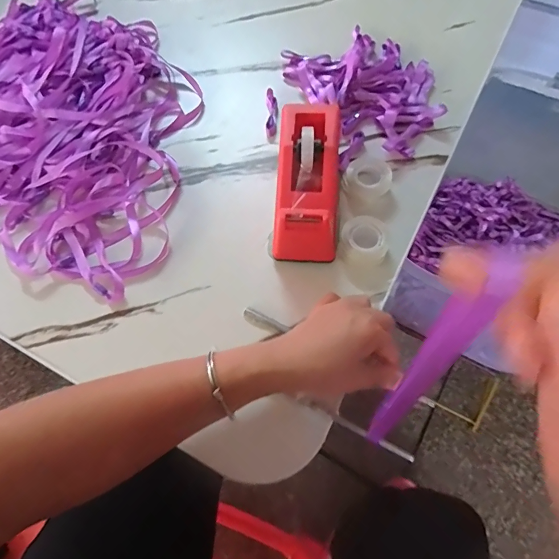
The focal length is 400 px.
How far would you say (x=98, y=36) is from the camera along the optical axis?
1.729ft

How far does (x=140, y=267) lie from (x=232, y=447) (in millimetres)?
195

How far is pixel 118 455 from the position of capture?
0.859 ft

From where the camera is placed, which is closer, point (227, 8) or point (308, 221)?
point (308, 221)

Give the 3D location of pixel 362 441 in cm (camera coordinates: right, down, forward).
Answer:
(20.4, 39.7, 98.2)

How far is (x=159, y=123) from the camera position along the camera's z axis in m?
0.491

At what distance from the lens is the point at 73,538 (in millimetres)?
447

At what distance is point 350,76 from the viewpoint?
483 mm

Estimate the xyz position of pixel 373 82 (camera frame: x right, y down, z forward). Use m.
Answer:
(0.115, -0.242, 0.492)

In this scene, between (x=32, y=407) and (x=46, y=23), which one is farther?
(x=46, y=23)

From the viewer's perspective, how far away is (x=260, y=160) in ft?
1.528

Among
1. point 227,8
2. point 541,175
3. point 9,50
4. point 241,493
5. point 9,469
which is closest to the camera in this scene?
point 9,469

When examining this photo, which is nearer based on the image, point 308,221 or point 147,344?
point 308,221

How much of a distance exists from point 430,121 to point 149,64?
1.182ft

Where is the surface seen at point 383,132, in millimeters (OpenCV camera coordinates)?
(124, -173, 474)

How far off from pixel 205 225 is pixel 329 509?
2.705ft

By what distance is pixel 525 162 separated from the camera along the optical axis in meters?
1.297

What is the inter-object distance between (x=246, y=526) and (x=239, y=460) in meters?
0.544

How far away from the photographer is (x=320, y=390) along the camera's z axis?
0.311m

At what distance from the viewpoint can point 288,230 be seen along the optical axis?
356mm

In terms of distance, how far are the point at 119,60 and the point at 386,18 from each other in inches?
14.75

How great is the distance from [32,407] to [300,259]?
0.241 metres

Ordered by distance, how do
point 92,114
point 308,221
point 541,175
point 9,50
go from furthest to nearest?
point 541,175 > point 9,50 > point 92,114 > point 308,221
